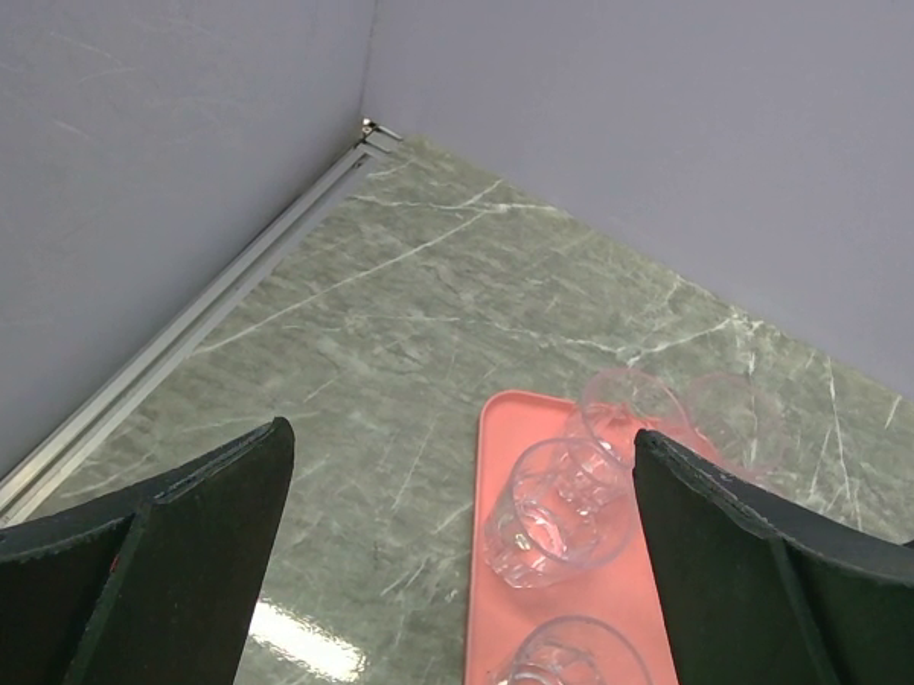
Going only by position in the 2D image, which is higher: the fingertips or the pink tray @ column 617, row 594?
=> The fingertips.
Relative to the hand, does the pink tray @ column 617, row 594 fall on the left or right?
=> Right.
